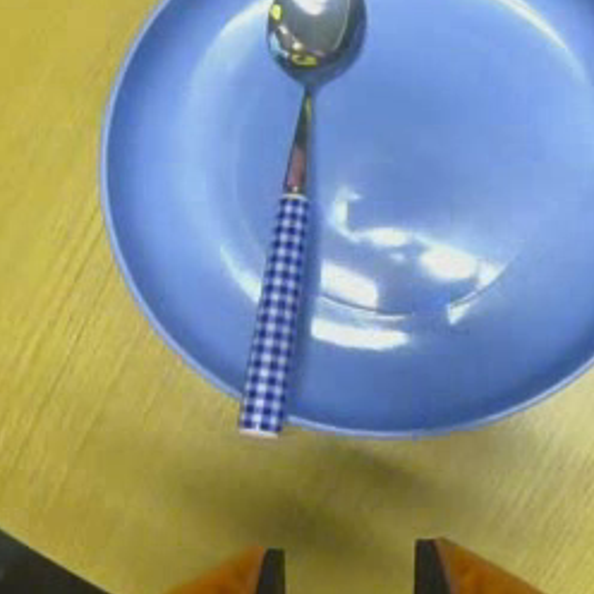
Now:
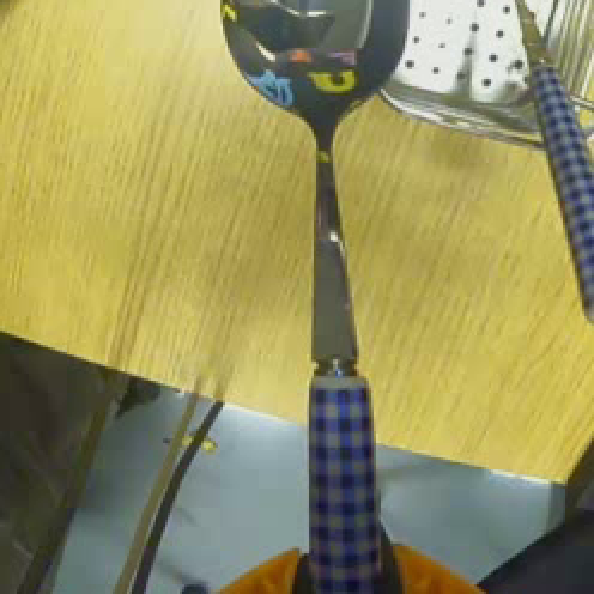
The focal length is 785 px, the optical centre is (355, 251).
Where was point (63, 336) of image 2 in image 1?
out of view
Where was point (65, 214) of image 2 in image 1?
out of view
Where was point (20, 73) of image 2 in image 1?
[534, 465]
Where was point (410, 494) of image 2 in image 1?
out of view
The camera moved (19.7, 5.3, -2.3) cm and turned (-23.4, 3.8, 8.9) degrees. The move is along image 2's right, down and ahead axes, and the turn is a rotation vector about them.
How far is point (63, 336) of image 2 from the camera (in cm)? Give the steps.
In image 1: out of view, so can't triangulate
Depth ≈ 35.3 cm
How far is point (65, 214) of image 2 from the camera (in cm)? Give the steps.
In image 1: out of view, so can't triangulate
Depth ≈ 33.4 cm
